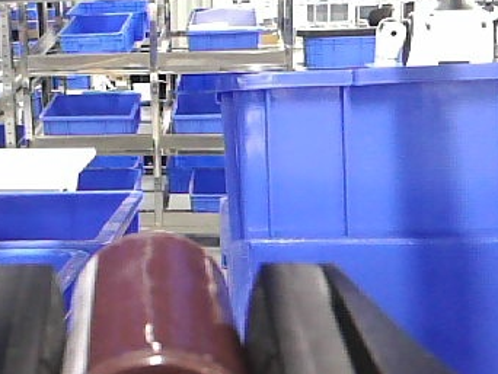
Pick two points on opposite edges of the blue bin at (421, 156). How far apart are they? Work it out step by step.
Actual size ≈ 14.2 cm
Edges: (419, 68), (423, 236)
Size in the image = √((423 − 419)² + (236 − 68)²) = 168 px
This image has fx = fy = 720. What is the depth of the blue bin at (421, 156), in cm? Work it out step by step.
Depth = focal length × actual size / size in the image = 720 × 14.2 / 168 = 60.9 cm
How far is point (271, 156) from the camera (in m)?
0.618
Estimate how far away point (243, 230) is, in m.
0.627
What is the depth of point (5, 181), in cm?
186.9
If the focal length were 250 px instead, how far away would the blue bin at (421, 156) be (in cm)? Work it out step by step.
Depth = focal length × actual size / size in the image = 250 × 14.2 / 168 = 21.1 cm
